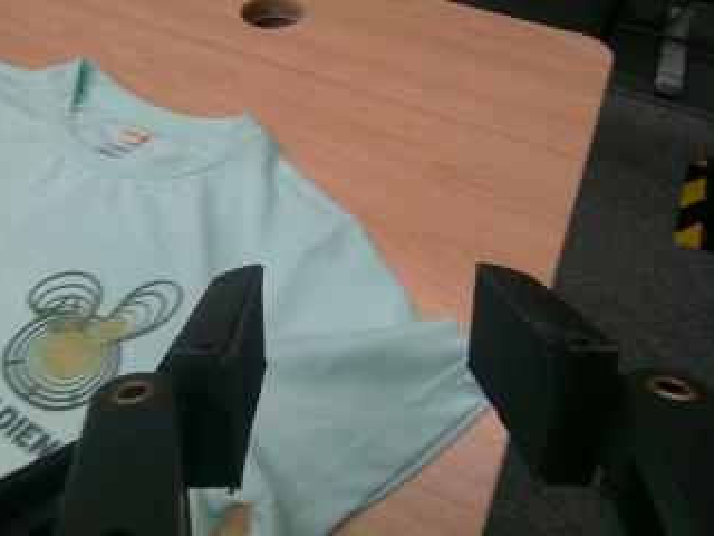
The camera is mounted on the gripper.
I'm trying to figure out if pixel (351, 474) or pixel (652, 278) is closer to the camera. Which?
Pixel (351, 474)
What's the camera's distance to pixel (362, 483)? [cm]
18.4 centimeters
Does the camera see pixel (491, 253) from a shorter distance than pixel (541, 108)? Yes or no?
Yes
